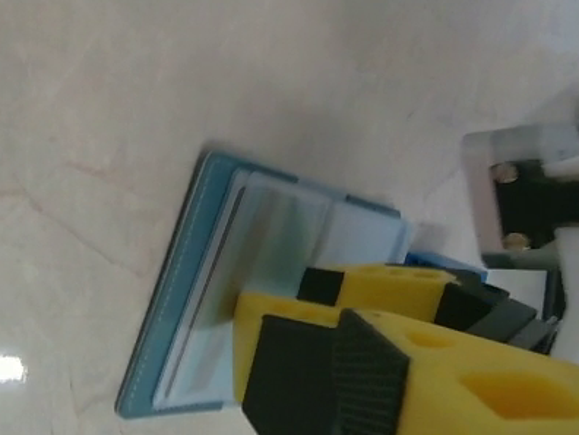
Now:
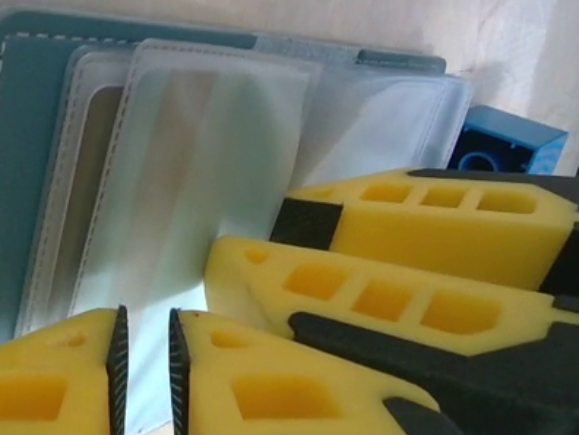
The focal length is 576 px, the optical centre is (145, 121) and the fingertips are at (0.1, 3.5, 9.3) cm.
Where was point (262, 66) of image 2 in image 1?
[301, 193]
